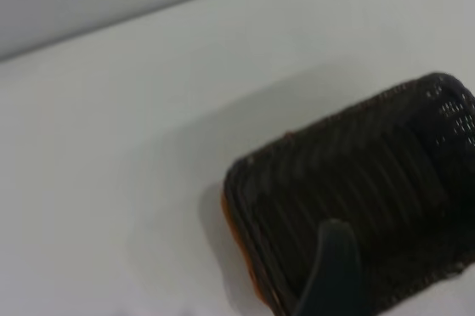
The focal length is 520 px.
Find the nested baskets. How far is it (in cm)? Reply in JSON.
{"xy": [382, 189], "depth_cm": 63.6}
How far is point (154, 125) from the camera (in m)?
0.659
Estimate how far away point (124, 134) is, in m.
0.646
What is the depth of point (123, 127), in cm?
64.9
